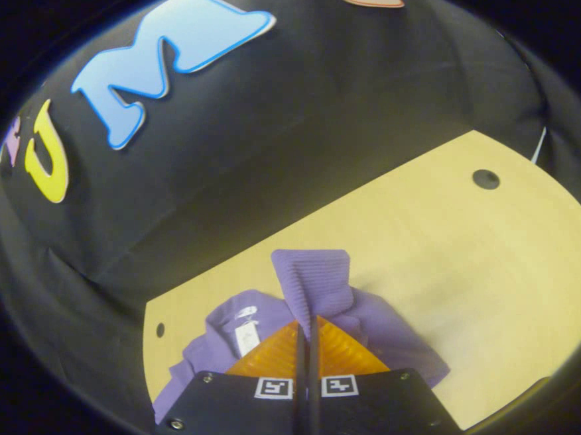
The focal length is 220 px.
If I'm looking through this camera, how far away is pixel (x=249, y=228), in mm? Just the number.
485
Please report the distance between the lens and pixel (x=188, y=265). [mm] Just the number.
533
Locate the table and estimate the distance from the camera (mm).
(x=477, y=265), 208 millimetres
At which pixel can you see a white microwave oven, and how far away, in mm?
White microwave oven not visible.
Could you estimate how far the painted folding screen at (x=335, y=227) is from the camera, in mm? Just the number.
Not in frame.
